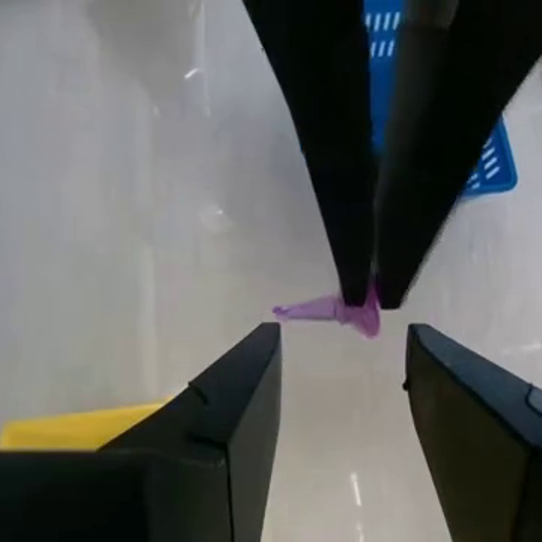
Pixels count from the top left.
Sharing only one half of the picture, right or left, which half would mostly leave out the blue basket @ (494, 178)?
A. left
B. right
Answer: A
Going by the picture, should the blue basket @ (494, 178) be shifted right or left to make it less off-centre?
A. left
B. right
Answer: A
